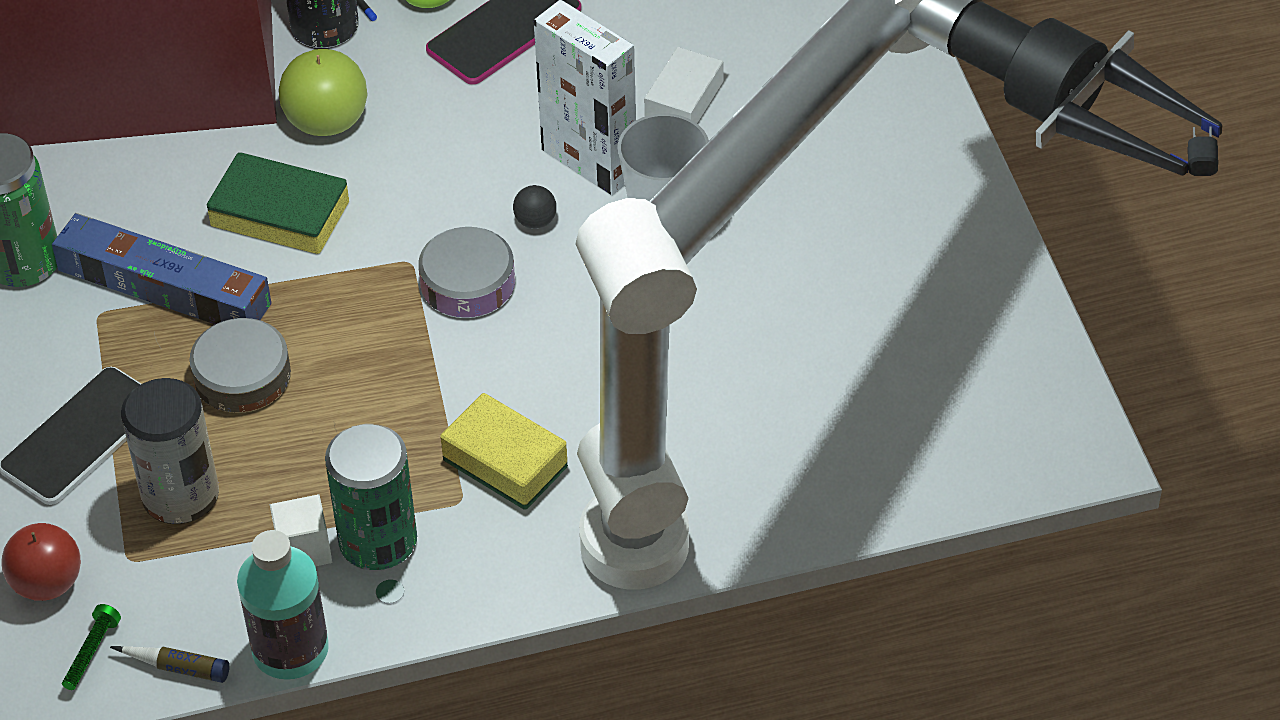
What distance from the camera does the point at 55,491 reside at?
100.55 inches

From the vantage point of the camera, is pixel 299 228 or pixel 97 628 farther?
pixel 299 228

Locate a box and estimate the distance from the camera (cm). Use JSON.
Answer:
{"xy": [159, 272], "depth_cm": 266.9}

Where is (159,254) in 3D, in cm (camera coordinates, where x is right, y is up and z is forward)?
(-42.8, 9.4, 268.3)

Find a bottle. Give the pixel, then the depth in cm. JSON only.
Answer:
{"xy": [282, 608], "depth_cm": 236.3}

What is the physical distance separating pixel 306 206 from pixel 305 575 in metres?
0.473

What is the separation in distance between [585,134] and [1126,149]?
1.824 ft

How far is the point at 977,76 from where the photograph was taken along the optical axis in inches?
154.62

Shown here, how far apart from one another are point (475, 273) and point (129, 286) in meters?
0.312

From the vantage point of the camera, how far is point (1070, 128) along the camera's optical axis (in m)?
2.409

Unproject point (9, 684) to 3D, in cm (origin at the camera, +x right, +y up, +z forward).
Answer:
(-51.1, -26.3, 244.1)

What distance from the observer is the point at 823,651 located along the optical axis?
3362 millimetres

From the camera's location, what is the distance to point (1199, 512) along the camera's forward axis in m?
3.475

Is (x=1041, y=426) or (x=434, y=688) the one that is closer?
(x=1041, y=426)

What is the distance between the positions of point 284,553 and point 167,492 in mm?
198

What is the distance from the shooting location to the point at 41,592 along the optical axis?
96.88 inches

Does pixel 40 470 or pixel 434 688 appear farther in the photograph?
pixel 434 688

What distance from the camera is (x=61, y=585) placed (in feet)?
8.087

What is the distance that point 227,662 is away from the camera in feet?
7.983
